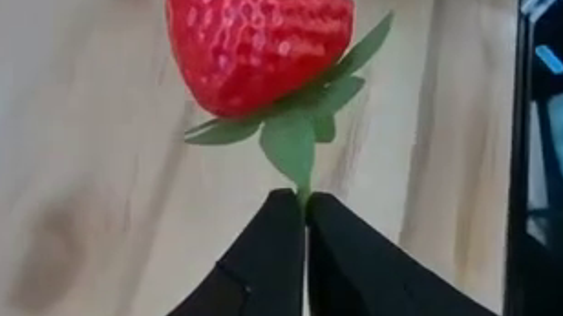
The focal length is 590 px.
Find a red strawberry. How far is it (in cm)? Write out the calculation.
Position in the image: (256, 4)
Endpoints: (169, 14), (352, 1)
Size in the image = sqrt((352 - 169)**2 + (14 - 1)**2) = 183 px
True size ~ 3.2 cm
Distance = focal length * true size / size in the image = 590 * 3.2 / 183 = 10.3 cm
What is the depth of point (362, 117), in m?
0.298
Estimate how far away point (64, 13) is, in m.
0.206
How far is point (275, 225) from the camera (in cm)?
8.8
